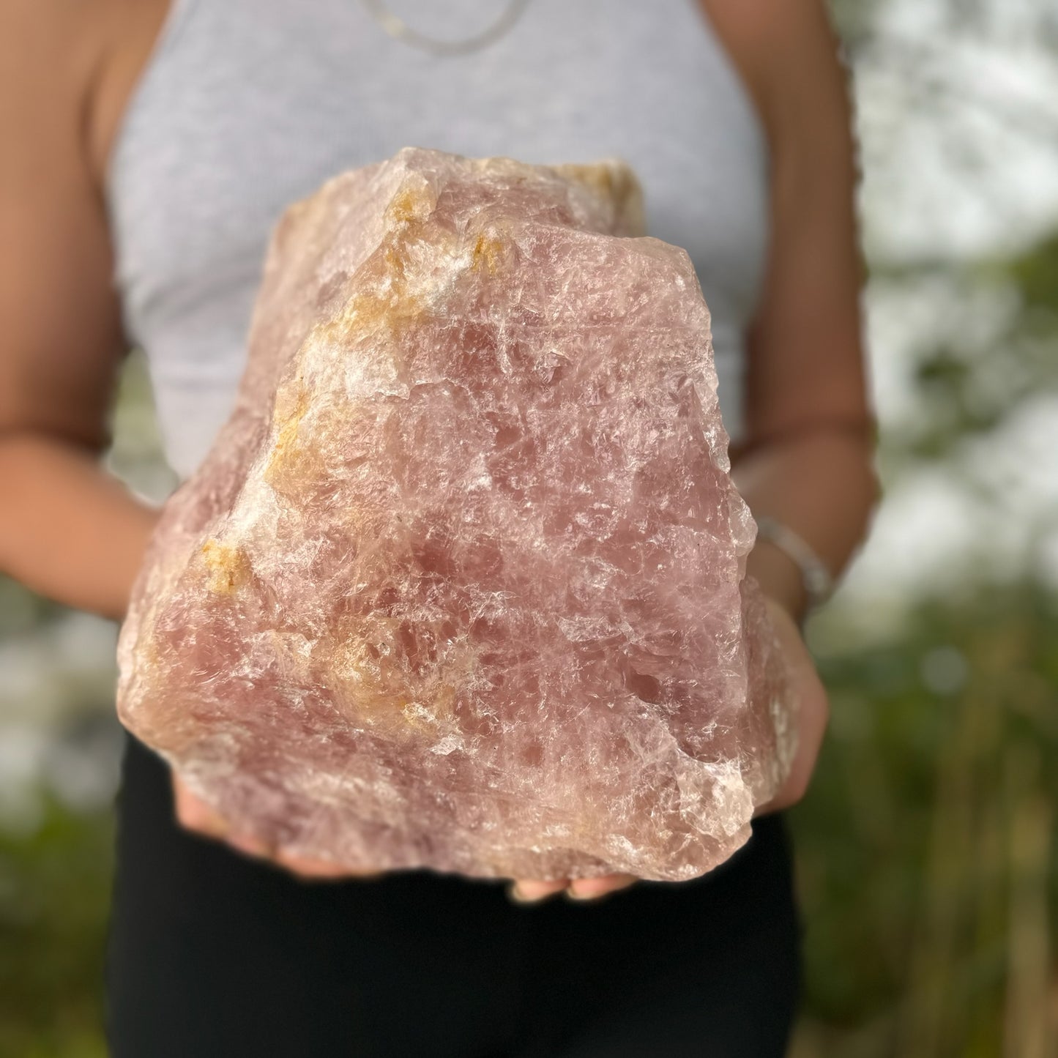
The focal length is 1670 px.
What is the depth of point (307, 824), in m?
0.66
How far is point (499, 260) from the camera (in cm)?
54.3
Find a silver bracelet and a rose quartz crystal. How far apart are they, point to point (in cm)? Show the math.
Silver bracelet: pixel (799, 559), depth ≈ 76.1 cm
Rose quartz crystal: pixel (468, 546), depth ≈ 54.8 cm
Difference in the image plane ≈ 14.3 cm
Depth difference = 76.1 - 54.8 = 21.3 cm
Distance = √(difference in the image plane² + depth difference²) = √(14.3² + 21.3²) = 25.7 cm
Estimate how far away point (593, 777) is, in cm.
56.5
